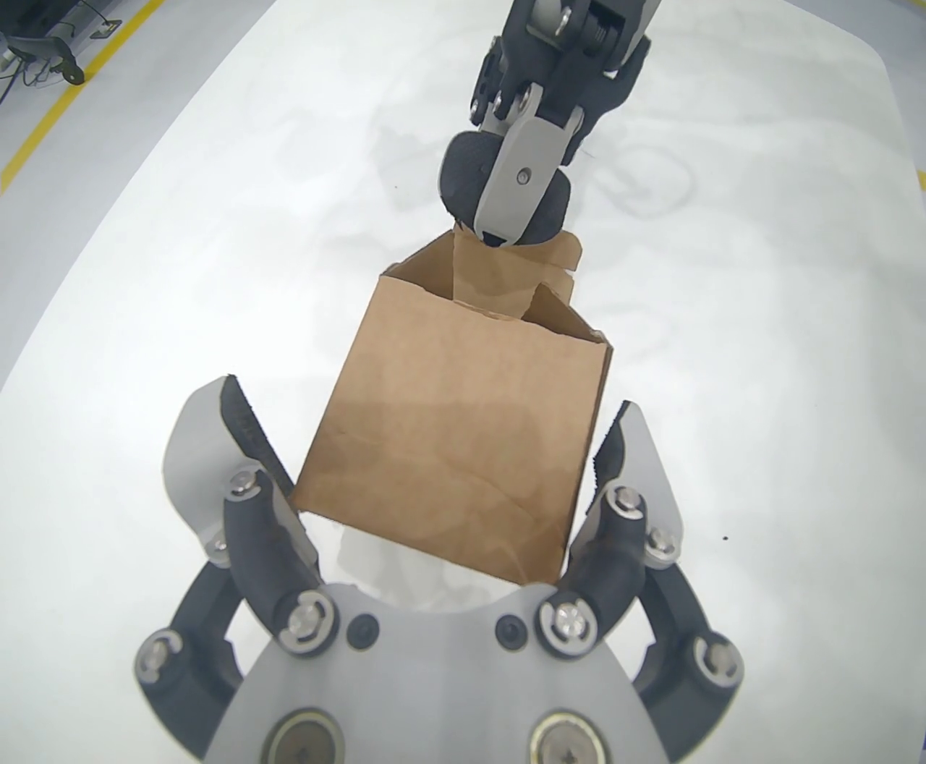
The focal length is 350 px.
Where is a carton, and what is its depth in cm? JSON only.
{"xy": [464, 406], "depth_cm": 10.5}
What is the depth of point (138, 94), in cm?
111.9
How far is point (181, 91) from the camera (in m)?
1.108
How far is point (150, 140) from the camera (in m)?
1.050
